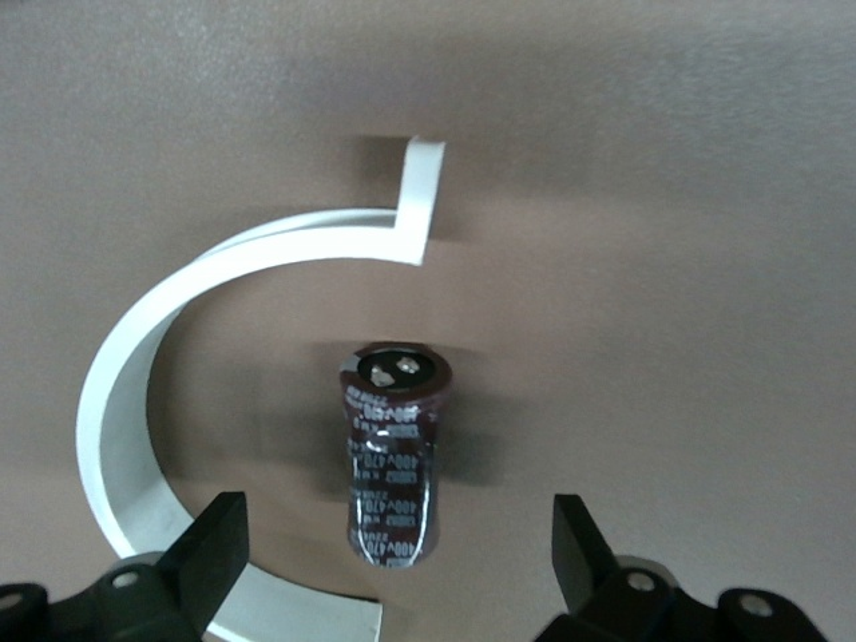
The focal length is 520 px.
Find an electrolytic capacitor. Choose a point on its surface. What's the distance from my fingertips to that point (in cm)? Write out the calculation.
Where the fingertips would meet: at (399, 522), depth ~ 16.4 cm
Electrolytic capacitor: at (392, 455), depth ~ 13.6 cm
Ahead = object depth - fingertip depth = 13.6 - 16.4 = -2.8 cm
Right of the fingertips ~ 0.0 cm
Down from the fingertips ~ -2.9 cm
Total distance = sqrt(ahead**2 + right**2 + down**2) = sqrt((-2.8)**2 + 0.0**2 + (-2.9)**2) = 4.0 cm
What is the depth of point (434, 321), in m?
0.15
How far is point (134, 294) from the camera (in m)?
0.15
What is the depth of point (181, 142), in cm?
12.8
